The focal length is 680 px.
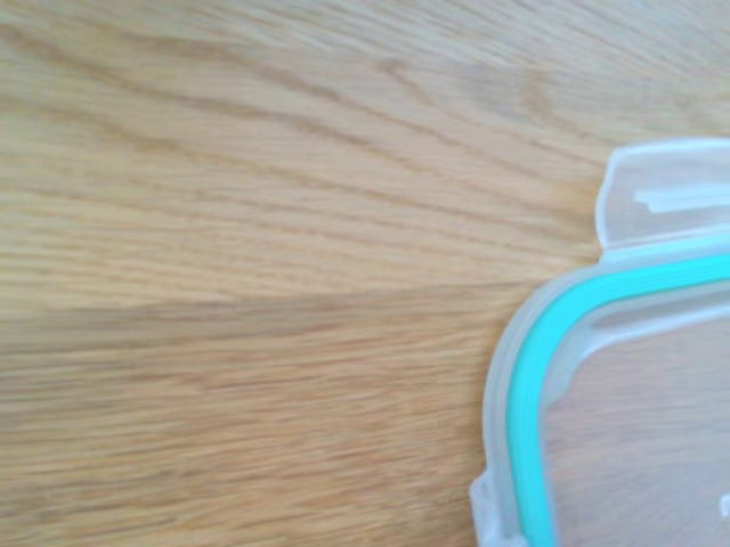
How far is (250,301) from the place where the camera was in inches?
5.31

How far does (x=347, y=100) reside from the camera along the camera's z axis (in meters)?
0.146

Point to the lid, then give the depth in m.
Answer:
[640,389], 0.175 m

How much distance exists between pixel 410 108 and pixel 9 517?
111 millimetres

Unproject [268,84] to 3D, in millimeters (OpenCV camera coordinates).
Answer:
(-21, -39, 139)

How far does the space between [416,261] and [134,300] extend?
5.9 cm

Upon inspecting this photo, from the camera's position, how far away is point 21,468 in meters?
0.117

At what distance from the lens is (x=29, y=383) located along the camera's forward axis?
0.118 metres

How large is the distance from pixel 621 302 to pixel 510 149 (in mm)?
48

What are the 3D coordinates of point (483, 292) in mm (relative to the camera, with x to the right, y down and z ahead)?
(25, 3, 157)

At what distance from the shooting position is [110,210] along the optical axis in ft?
0.411

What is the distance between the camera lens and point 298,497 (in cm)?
13.7

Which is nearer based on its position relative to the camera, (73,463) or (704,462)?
(73,463)

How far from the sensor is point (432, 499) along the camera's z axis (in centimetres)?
14.9

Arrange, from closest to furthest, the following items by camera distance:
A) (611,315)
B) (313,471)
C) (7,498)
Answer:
(7,498)
(313,471)
(611,315)

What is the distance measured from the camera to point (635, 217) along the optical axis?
0.177m

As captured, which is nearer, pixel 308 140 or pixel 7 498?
pixel 7 498

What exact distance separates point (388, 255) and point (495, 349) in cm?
3.4
